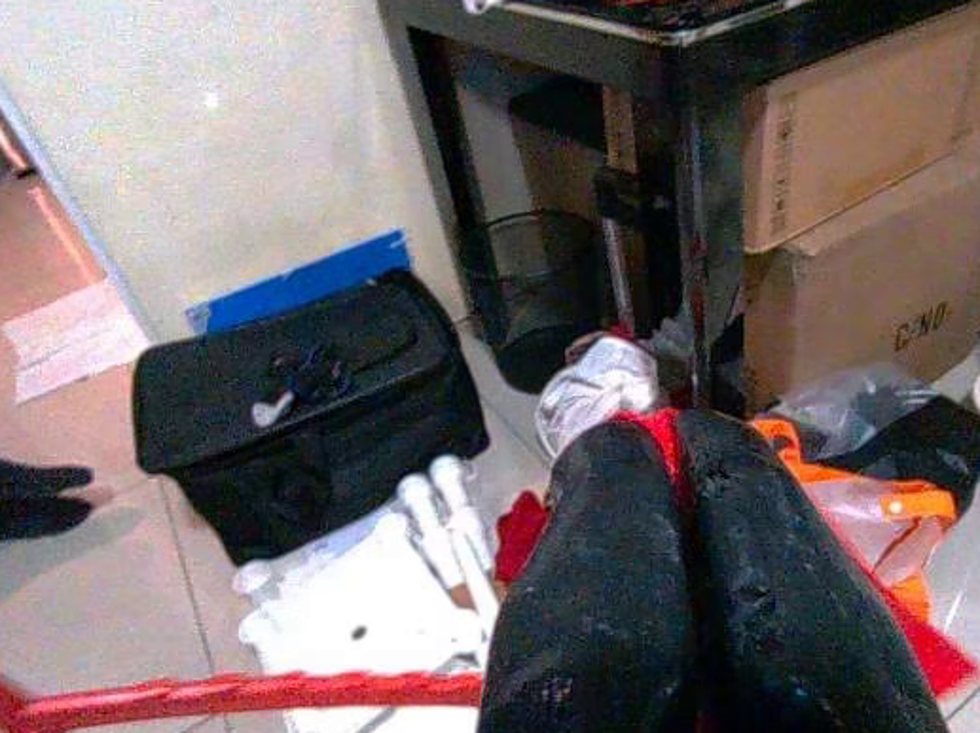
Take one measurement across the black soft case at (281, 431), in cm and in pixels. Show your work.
True size ~ 45.1 cm
Edge pixels: (148, 473), (468, 373)
Size in pixels = sqrt((468 - 148)**2 + (473 - 373)**2) = 335 px
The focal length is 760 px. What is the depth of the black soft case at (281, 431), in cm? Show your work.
Depth = focal length * true size / size in pixels = 760 * 45.1 / 335 = 102.3 cm
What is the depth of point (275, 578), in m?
1.07
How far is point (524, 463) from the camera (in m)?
1.18
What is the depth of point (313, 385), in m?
1.09
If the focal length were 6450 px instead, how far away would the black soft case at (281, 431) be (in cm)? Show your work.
Depth = focal length * true size / size in pixels = 6450 * 45.1 / 335 = 868.3 cm
